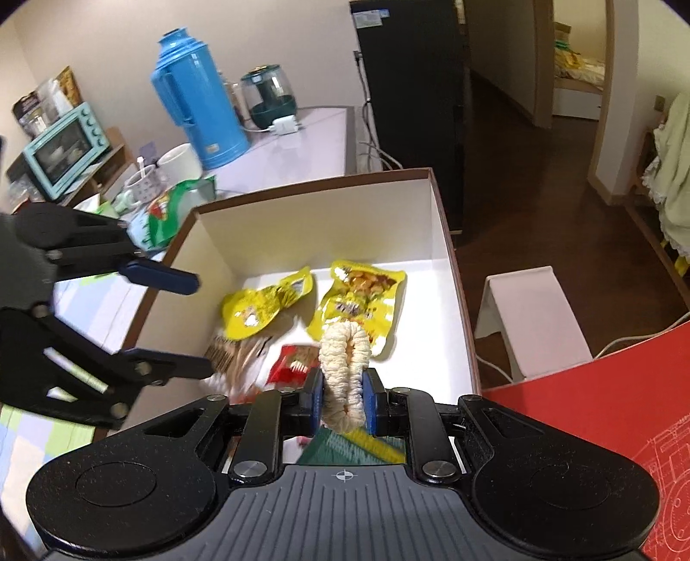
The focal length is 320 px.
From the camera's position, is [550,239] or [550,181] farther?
[550,181]

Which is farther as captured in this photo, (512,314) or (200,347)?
(512,314)

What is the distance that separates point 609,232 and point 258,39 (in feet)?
6.057

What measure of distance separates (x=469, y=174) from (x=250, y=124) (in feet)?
4.559

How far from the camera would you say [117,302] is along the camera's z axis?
0.434m

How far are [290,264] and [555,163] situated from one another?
2.103 m

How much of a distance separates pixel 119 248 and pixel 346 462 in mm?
212

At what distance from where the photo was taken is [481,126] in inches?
81.74

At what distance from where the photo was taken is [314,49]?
0.933 meters

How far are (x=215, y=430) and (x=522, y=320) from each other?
818mm

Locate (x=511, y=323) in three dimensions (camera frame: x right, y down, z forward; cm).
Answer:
(42.3, 6.1, 73.7)

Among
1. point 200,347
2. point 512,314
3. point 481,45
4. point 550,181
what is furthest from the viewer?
point 481,45

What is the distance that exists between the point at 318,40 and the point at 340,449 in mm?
1264

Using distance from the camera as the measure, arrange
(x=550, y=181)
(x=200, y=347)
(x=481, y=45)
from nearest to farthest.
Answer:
(x=200, y=347) → (x=550, y=181) → (x=481, y=45)

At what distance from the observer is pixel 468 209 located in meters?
1.506

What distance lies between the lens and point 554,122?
78.53 inches

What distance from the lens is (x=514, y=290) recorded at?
78.5 cm

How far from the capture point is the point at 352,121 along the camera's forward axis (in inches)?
25.99

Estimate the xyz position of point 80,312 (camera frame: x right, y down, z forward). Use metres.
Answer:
(-0.488, 0.025, 0.452)

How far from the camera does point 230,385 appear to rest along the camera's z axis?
28.3 cm

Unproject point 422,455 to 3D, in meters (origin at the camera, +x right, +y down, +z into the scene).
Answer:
(0.017, 0.034, 0.062)

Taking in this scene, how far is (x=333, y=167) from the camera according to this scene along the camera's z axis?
0.532 metres

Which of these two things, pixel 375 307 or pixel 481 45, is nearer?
pixel 375 307
